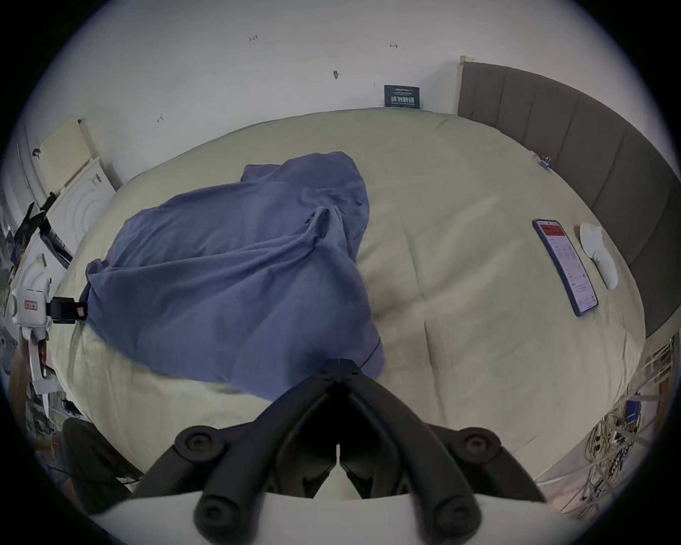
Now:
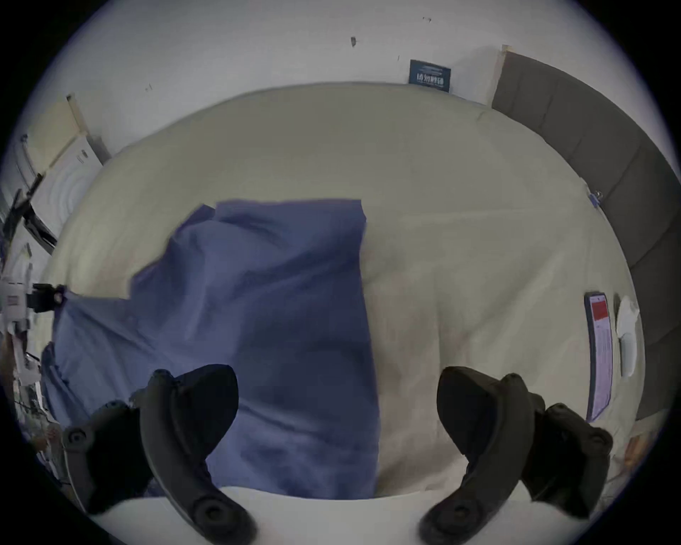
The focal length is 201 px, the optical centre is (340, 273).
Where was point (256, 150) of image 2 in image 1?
[279, 164]
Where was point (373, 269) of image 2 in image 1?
[361, 207]
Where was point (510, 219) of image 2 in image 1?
[451, 181]
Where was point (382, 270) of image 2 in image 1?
[366, 207]
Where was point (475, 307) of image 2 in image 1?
[425, 219]
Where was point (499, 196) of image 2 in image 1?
[444, 170]
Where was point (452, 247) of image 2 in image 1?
[407, 195]
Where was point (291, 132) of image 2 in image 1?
[300, 152]
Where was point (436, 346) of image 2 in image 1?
[402, 235]
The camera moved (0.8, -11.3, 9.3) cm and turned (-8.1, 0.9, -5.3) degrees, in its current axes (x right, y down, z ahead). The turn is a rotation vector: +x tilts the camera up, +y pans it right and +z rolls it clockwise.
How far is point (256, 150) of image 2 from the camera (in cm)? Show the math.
Match in image 1: (279, 164)
Lens distortion: too large to triangulate
Estimated depth ≈ 23.4 cm
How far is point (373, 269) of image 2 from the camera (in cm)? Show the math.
Match in image 1: (361, 207)
Lens distortion: small
With the camera's turn undone = (361, 207) rotated by (8.1, -0.9, 5.3) degrees = (367, 176)
Disparity in y = 176 − 269 = -93 px
Pixels from centre = 176 − 273 = -97 px
Depth = (focal length × move down − pixels from centre × move ahead) ÷ disparity = (201 × (-11.3) − (-97) × 9.3) ÷ (-93) = (-2271.3 − (-902.1)) ÷ (-93) = -1369.2 ÷ (-93) = 14.7 cm
